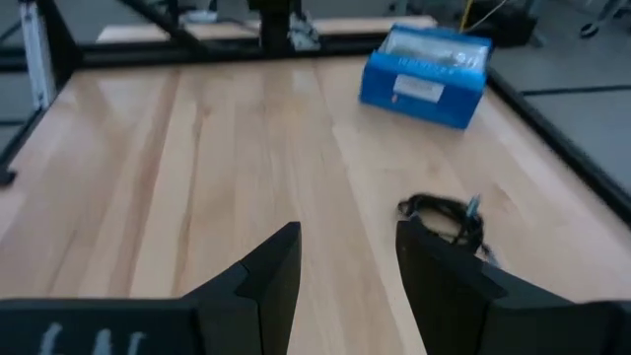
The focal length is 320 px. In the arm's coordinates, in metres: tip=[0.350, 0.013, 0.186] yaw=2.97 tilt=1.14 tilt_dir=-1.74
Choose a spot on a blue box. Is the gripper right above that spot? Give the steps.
Blue box: pixel (424, 80)
Going straight down, the gripper lands: below the picture
Gap right in the picture ≈ 0.142 m
Gap up in the picture ≈ 0.341 m
Picture right, in the arm's axes = (cos(yaw), sin(yaw)) = (cos(2.97), sin(2.97)) = (-0.985, 0.171)
Picture up, in the arm's axes = (-sin(yaw), cos(yaw)) = (-0.171, -0.985)
Move = gap right × picture right + gap up × picture up = 0.142 × (-0.985, 0.171) + 0.341 × (-0.171, -0.985) = (-0.198, -0.312) m
Target = tip + move = (0.350, 0.013) + (-0.198, -0.312) = (0.152, -0.299) m
Distance to move = √((-0.198)² + (-0.312)²) = 0.370 m
Lined up (within 0.02 m)? 0.370 ≥ 0.02, so no
